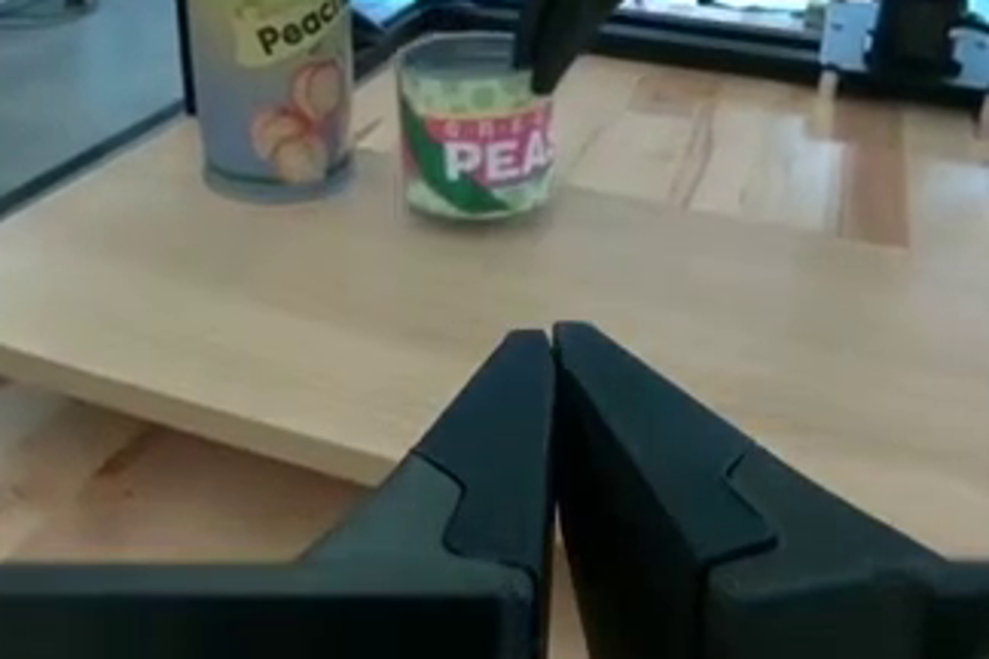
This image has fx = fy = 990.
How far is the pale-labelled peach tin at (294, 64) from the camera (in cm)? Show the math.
Physical size ≈ 6.3 cm
Edge pixels: (194, 70), (353, 61)
Size in the image = √((353 − 194)² + (70 − 61)²) = 159 px
Distance = focal length × physical size ÷ size in the image = 990 × 6.3 ÷ 159 = 39.2 cm
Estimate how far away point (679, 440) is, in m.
0.08
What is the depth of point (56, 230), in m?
0.38
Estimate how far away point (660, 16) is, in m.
0.79
